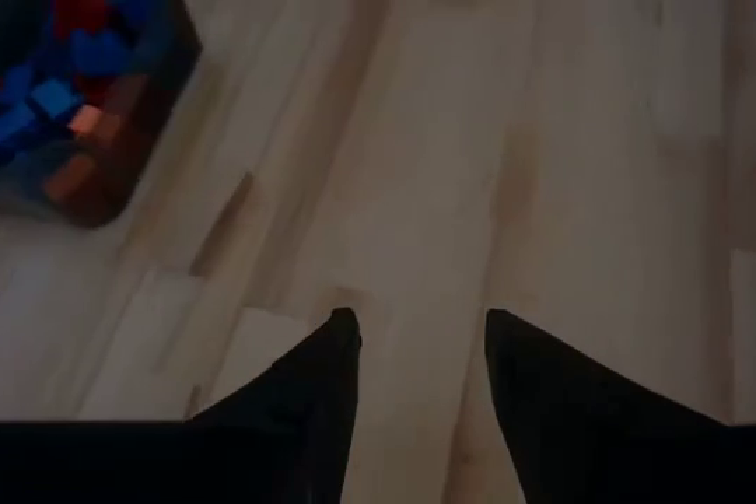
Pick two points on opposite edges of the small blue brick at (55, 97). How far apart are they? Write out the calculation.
Actual size: about 2.3 cm
Edge pixels: (44, 110), (68, 85)
Size in pixels = sqrt((68 - 44)^2 + (110 - 85)^2) = 35 px
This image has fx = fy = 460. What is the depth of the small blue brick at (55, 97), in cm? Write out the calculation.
Distance = focal length * actual size / size in pixels = 460 * 2.3 / 35 = 30.2 cm
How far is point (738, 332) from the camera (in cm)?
24.7
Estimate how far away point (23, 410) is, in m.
0.258
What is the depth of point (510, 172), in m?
0.294
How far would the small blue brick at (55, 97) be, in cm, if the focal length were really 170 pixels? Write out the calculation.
Distance = focal length * actual size / size in pixels = 170 * 2.3 / 35 = 11.2 cm
